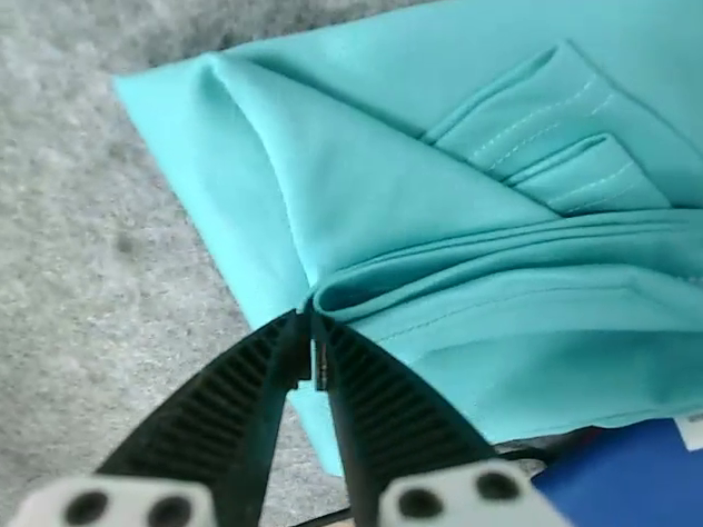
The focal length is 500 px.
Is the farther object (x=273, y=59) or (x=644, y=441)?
(x=644, y=441)

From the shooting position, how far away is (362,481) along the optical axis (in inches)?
3.37

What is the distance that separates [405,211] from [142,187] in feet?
0.25

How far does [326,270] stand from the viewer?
0.14m

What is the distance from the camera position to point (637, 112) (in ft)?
0.40

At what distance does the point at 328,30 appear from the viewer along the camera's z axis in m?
0.11

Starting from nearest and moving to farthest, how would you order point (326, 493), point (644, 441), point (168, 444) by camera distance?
point (168, 444), point (644, 441), point (326, 493)

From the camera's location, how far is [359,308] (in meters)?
0.14

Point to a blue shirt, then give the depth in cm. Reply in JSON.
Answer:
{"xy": [636, 476], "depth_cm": 19.0}

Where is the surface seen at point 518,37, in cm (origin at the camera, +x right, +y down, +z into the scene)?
(3.7, -5.0, 11.2)

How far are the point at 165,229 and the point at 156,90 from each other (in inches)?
1.96

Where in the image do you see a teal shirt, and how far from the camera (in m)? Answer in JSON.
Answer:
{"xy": [442, 186], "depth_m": 0.131}

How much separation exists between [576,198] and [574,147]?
0.01 m

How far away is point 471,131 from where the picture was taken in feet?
0.41

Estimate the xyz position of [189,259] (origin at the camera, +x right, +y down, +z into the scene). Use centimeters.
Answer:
(-5.2, -0.1, 16.1)

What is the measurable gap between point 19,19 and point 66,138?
3.1 centimetres

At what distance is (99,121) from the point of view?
0.13m

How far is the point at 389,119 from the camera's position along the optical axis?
4.84 inches

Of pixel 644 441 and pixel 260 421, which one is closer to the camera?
pixel 260 421
